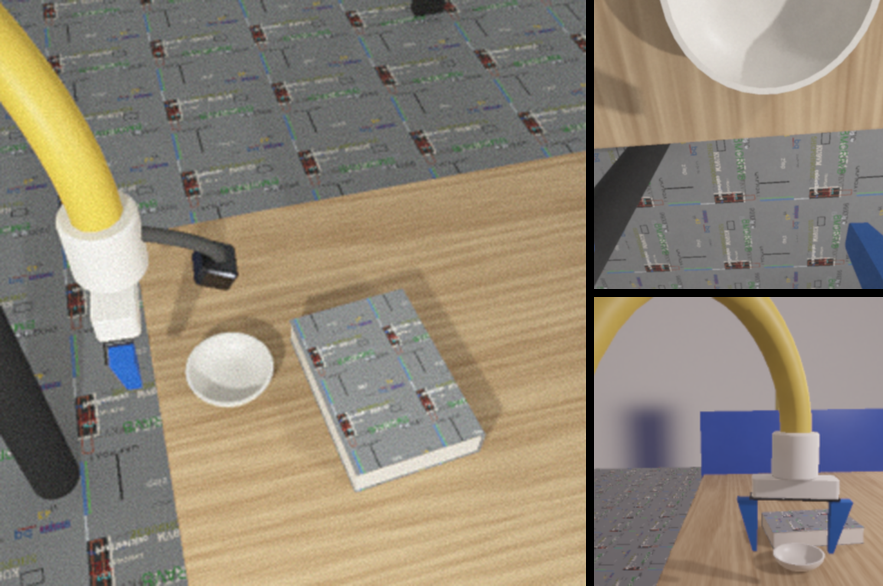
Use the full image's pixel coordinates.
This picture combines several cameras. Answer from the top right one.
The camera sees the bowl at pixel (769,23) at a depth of 14.9 cm.
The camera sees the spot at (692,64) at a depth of 16.2 cm.
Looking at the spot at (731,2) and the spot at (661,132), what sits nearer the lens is the spot at (731,2).
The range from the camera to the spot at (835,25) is 14.2 cm.
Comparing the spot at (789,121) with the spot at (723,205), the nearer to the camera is the spot at (789,121).
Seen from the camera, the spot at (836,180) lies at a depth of 92.8 cm.
